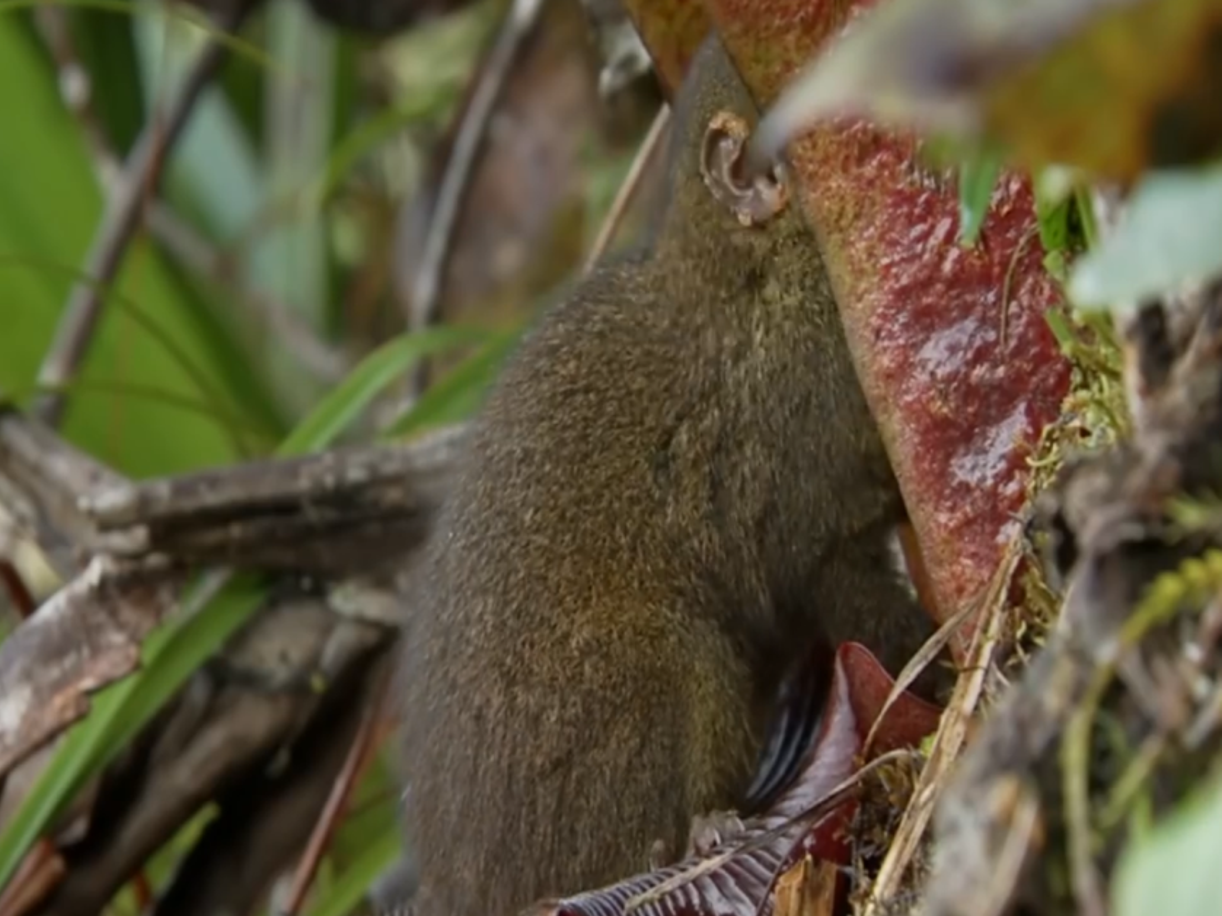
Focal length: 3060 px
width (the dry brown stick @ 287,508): 21 mm
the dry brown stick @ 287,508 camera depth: 569 mm
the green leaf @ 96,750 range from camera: 541 mm
